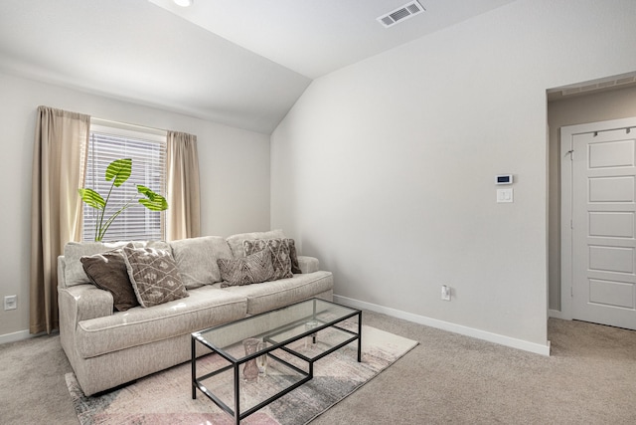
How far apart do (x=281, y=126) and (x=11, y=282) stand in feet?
11.4

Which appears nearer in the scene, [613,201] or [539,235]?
[539,235]

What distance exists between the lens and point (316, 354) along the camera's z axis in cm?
231

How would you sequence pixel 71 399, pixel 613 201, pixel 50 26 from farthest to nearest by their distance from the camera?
pixel 613 201
pixel 50 26
pixel 71 399

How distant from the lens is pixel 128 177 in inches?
133

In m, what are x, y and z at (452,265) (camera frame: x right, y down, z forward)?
(1.30, 0.51, 3.13)

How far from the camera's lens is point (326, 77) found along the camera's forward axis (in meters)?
4.14

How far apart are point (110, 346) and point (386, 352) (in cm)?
199

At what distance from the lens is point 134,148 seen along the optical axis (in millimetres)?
3662

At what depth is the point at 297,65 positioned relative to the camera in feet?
12.6

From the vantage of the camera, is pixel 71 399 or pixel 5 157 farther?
pixel 5 157

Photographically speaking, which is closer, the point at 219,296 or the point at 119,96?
the point at 219,296

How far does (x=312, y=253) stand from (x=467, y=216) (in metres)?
2.06

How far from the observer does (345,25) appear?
303 centimetres

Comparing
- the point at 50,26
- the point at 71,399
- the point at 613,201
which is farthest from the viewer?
the point at 613,201

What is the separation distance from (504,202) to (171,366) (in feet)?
9.88

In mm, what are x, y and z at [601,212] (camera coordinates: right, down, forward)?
(2907, 0, 3309)

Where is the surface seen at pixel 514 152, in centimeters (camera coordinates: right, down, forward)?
(168, -51, 277)

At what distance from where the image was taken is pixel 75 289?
8.00 feet

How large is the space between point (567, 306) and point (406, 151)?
2420 mm

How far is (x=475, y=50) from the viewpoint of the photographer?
9.67ft

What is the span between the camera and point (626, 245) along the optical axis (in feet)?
10.4

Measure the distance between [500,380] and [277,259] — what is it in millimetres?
2234
